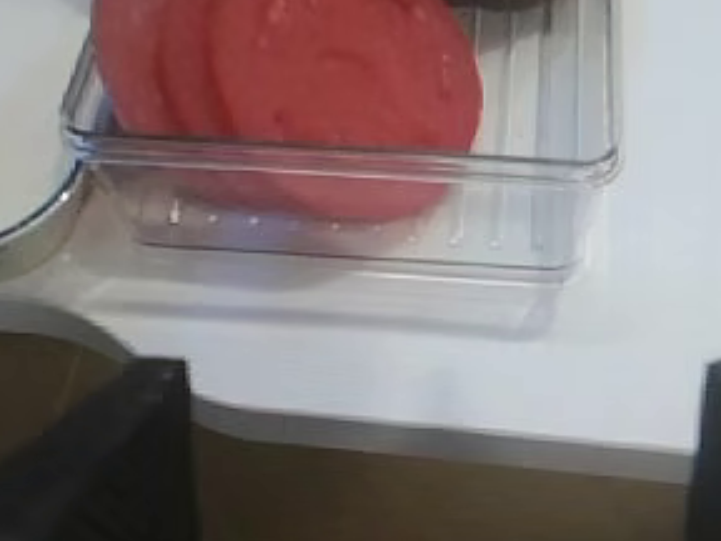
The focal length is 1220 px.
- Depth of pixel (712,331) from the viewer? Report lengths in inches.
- About 12 in.
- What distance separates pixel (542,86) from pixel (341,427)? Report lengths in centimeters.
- Around 12 cm.
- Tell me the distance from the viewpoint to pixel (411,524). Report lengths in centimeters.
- Its depth is about 119 cm.
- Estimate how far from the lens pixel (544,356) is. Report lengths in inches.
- That's 12 in.
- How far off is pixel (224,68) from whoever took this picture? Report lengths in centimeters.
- It's about 30 cm away.
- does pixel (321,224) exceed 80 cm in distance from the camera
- no
